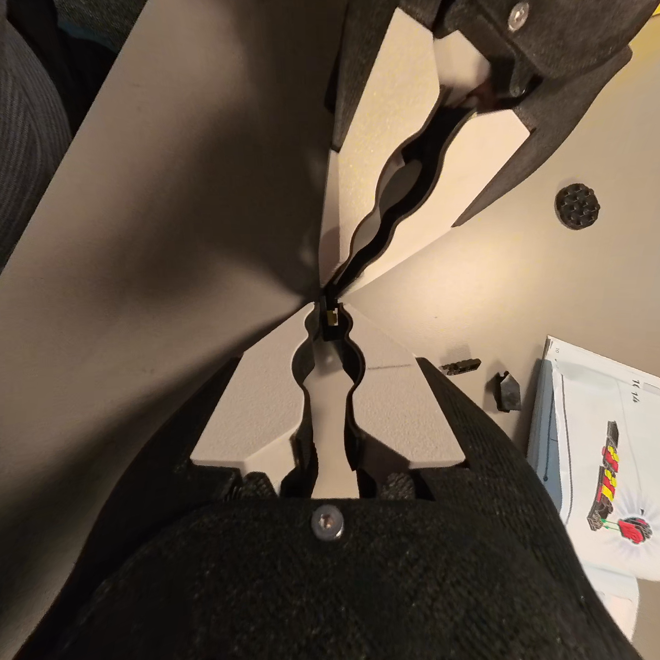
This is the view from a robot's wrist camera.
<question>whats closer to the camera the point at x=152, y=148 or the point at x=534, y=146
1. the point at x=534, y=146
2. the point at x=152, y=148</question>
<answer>1. the point at x=534, y=146</answer>
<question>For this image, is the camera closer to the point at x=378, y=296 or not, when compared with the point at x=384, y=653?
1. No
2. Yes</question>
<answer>1. No</answer>
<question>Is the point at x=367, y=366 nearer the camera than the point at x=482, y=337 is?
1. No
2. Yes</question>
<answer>2. Yes</answer>
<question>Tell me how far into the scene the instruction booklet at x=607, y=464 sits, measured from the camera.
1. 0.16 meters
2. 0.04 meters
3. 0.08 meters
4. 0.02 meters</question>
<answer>1. 0.16 meters</answer>
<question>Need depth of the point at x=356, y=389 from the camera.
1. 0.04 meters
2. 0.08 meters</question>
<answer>2. 0.08 meters</answer>
